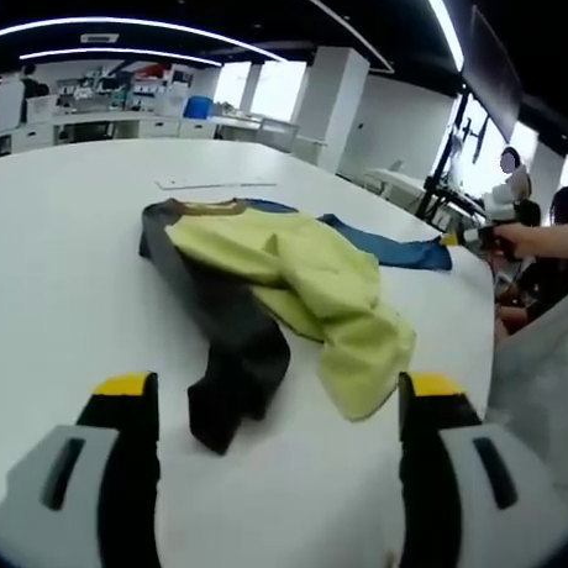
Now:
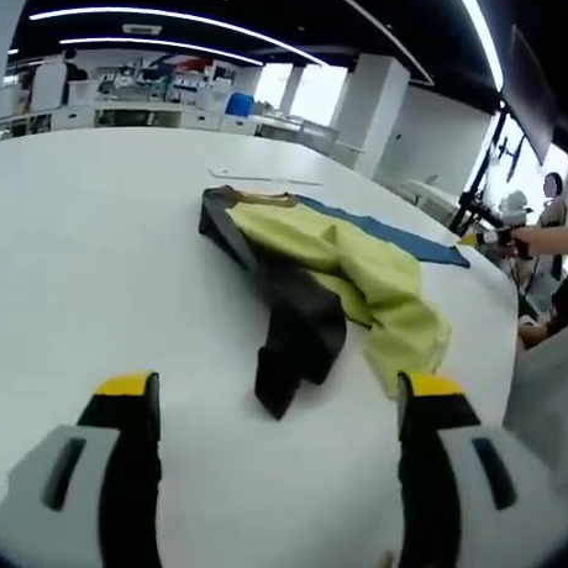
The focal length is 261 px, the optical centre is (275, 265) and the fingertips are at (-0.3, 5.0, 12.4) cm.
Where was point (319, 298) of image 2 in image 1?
[255, 325]
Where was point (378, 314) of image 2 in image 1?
[329, 329]
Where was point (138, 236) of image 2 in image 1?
[82, 263]
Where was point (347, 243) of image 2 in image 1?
[290, 254]
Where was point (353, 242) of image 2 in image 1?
[298, 252]
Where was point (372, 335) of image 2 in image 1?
[323, 353]
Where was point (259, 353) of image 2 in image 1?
[189, 393]
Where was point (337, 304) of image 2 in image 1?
[275, 331]
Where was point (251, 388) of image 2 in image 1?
[188, 426]
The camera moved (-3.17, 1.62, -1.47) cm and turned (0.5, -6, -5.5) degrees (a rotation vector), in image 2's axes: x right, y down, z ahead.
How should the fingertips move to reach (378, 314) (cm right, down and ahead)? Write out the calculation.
Same point in image 1: (329, 329)
Lens distortion: too large to triangulate
Estimated depth ≈ 21.2 cm
Right of the camera ≈ 9.0 cm
Down from the camera ≈ 4.3 cm
Offset = (right, down, depth) - fingertips = (9.0, 4.3, 21.2) - (-0.3, 5.0, 12.4) = (9.3, -0.7, 8.8) cm
Between the fingers? no
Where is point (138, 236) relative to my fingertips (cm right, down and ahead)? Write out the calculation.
Same point in image 1: (82, 263)
Lens distortion: too large to triangulate
Estimated depth ≈ 25.6 cm
Right of the camera ≈ -14.9 cm
Down from the camera ≈ -3.2 cm
Offset = (right, down, depth) - fingertips = (-14.9, -3.2, 25.6) - (-0.3, 5.0, 12.4) = (-14.6, -8.2, 13.2) cm
Between the fingers? no
